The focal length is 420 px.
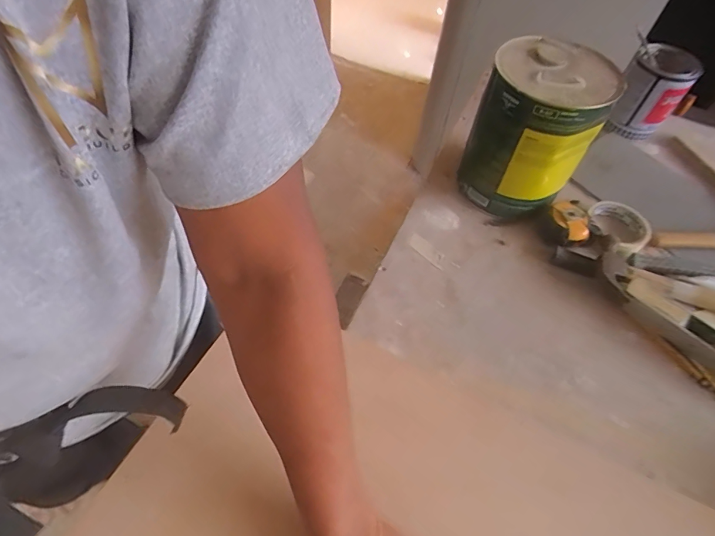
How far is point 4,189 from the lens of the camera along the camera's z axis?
0.578ft

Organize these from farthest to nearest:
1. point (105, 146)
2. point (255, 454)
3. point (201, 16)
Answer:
point (255, 454) > point (105, 146) > point (201, 16)

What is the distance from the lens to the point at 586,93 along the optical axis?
51.6 cm

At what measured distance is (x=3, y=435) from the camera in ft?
1.037

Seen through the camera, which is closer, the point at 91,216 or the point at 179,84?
the point at 179,84

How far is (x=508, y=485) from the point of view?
0.440 m

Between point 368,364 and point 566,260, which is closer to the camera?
point 368,364

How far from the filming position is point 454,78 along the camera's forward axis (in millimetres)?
1220

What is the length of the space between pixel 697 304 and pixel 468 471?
1.308ft

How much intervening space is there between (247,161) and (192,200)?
1.49 inches

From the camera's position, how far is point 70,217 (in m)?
0.205

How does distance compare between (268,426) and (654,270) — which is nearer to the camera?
(268,426)

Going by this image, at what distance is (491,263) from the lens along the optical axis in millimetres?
623

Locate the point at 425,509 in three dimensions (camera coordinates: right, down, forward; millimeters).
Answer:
(69, 243, 422)

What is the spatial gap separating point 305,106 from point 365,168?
5.611 feet

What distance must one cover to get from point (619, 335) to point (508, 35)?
1.958 ft

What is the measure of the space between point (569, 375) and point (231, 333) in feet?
1.395

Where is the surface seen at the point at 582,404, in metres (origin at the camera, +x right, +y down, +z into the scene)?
(0.266, 0.161, 0.497)

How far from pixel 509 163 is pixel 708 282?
0.314 metres

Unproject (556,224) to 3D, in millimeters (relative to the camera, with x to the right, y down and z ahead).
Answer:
(291, -63, 615)

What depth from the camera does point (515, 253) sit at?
629mm

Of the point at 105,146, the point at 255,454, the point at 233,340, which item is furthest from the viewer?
the point at 255,454

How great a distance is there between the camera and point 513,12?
77.9 cm
